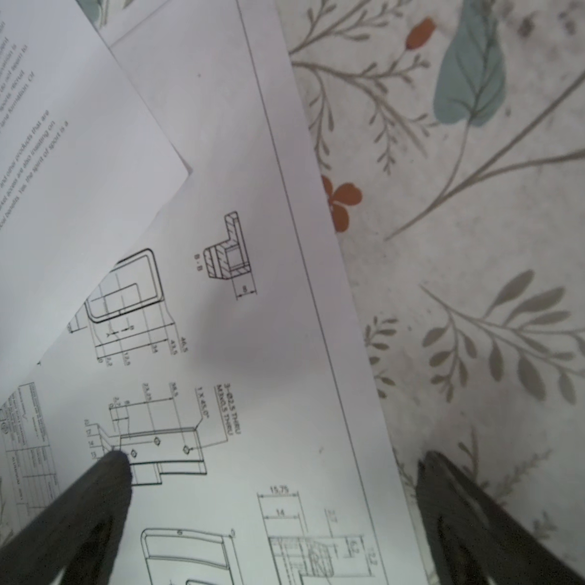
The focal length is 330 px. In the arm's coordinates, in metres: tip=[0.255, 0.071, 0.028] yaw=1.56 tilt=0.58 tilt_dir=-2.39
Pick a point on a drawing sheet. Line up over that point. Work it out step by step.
Drawing sheet: pixel (205, 368)
Where the gripper would land: (295, 437)
Error right in the image ≈ -0.036 m
Error up in the image ≈ 0.019 m
Image right, in the arm's axes = (cos(yaw), sin(yaw)) = (cos(1.56), sin(1.56)) = (0.011, 1.000)
Image up, in the arm's axes = (-sin(yaw), cos(yaw)) = (-1.000, 0.011)
Move = error right × image right + error up × image up = -0.036 × (0.011, 1.000) + 0.019 × (-1.000, 0.011) = (-0.019, -0.036) m
Target = tip + move = (0.255, 0.071) + (-0.019, -0.036) = (0.236, 0.035) m
Length of the move = √((-0.019)² + (-0.036)²) = 0.041 m
Lined up already (within 0.02 m)? 0.041 ≥ 0.02, so no
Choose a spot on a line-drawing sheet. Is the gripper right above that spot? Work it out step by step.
Line-drawing sheet: pixel (227, 254)
Where the gripper would land: (295, 437)
Error right in the image ≈ -0.026 m
Error up in the image ≈ 0.060 m
Image right, in the arm's axes = (cos(yaw), sin(yaw)) = (cos(1.56), sin(1.56)) = (0.011, 1.000)
Image up, in the arm's axes = (-sin(yaw), cos(yaw)) = (-1.000, 0.011)
Move = error right × image right + error up × image up = -0.026 × (0.011, 1.000) + 0.060 × (-1.000, 0.011) = (-0.060, -0.025) m
Target = tip + move = (0.255, 0.071) + (-0.060, -0.025) = (0.195, 0.046) m
Length of the move = √((-0.060)² + (-0.025)²) = 0.065 m
Lined up (within 0.02 m)? 0.065 ≥ 0.02, so no
